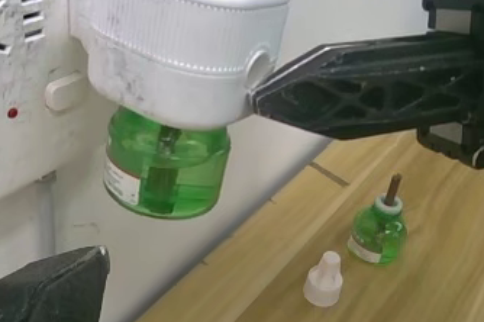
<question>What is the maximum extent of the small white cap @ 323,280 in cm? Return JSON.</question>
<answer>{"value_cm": 4.2}</answer>
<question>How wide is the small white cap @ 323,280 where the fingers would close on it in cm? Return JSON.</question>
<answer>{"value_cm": 2.5}</answer>
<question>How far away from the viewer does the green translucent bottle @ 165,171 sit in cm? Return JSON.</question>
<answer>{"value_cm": 18.6}</answer>
